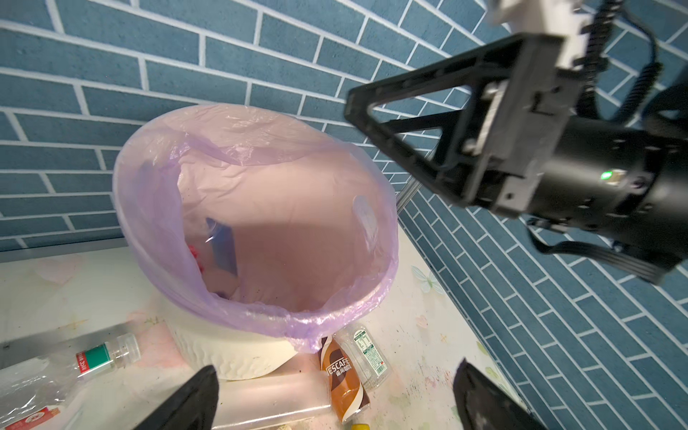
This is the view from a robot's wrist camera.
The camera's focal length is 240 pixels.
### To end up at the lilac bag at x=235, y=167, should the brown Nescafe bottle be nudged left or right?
left

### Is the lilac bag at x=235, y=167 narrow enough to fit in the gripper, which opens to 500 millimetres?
yes

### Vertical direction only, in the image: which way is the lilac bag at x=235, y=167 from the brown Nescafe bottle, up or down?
up

